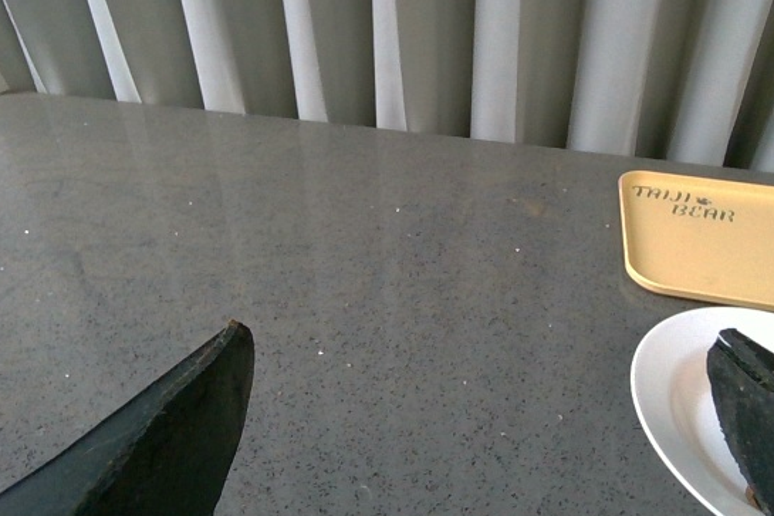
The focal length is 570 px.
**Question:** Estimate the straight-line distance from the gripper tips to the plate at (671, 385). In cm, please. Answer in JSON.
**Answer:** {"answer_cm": 33.2}

